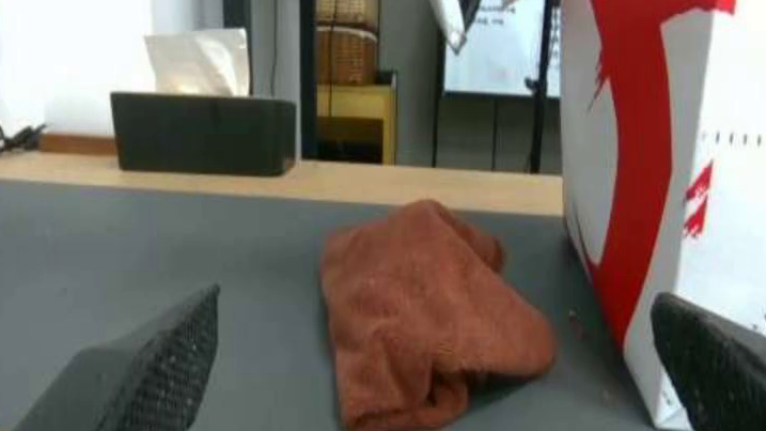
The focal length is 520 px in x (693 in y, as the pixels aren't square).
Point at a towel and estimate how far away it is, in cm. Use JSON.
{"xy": [425, 318], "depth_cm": 22.8}
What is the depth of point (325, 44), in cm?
218.9
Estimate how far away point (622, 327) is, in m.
0.28
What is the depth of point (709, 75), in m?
0.20
